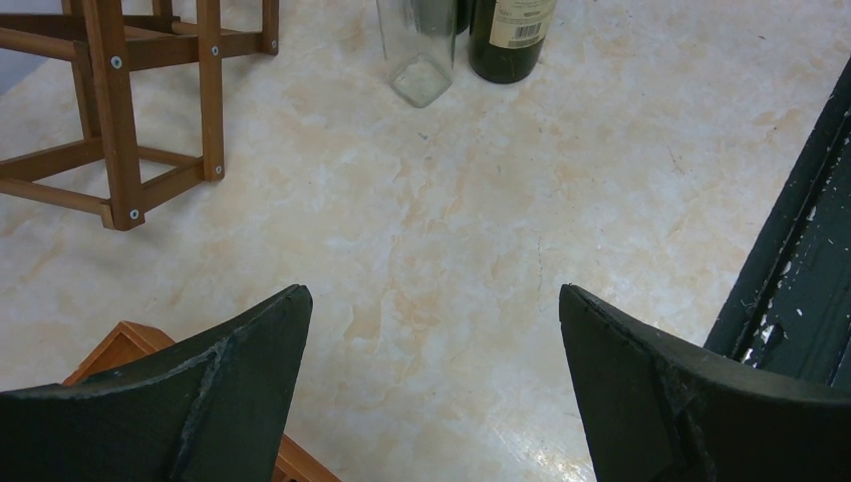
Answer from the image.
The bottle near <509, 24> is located 32 centimeters from the end effector's fingertips.
